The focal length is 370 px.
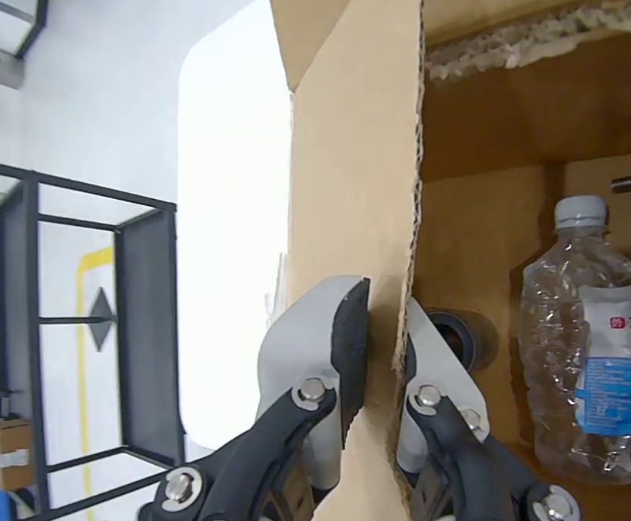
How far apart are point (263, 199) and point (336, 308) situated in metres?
0.379

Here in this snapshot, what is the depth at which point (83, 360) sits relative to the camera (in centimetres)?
236.2

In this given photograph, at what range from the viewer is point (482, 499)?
0.059 metres

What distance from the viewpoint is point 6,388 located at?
100.5cm

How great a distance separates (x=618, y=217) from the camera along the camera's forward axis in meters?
0.236

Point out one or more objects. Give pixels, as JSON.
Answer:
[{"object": "clear plastic bottle", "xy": [586, 363]}, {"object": "cardboard box", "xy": [488, 121]}, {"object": "black rack", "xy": [65, 327]}]

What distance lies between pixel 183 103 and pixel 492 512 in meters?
0.652

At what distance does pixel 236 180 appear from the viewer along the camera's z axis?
19.96 inches

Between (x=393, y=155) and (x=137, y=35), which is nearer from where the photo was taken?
(x=393, y=155)

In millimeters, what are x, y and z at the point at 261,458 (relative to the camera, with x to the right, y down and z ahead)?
(-11, 41, 73)

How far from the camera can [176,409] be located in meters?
1.067

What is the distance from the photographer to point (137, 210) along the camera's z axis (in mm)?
1995

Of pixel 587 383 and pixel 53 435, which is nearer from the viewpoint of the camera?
pixel 587 383

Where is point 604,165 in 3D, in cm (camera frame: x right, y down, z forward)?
(20.1, -6.8, 24.4)

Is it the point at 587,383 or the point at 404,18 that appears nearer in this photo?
the point at 404,18

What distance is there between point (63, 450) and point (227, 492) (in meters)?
3.188

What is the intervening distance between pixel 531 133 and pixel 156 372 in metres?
1.203

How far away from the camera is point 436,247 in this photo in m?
0.318
